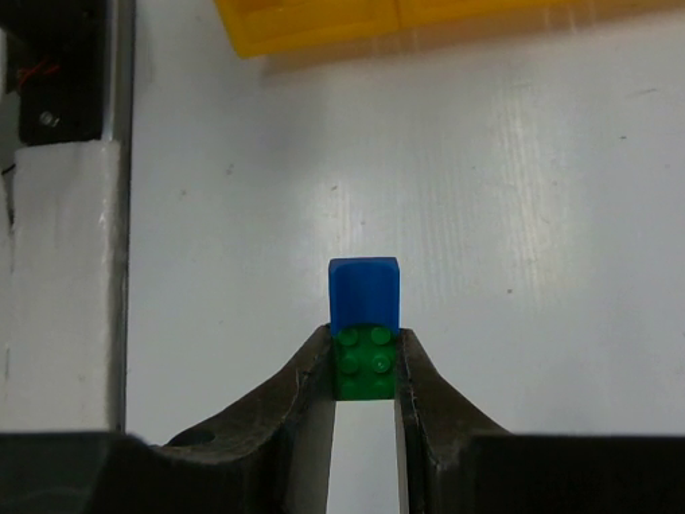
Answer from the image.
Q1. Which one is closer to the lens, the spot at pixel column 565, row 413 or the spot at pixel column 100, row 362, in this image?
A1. The spot at pixel column 565, row 413

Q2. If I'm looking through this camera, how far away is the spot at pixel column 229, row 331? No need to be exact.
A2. 38cm

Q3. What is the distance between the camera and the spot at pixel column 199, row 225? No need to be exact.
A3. 41cm

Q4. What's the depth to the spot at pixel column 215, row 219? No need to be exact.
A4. 40cm

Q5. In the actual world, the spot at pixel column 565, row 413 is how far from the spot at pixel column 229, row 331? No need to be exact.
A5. 23cm

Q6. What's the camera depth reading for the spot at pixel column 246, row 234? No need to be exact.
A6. 39cm

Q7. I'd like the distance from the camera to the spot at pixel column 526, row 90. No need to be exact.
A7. 36cm

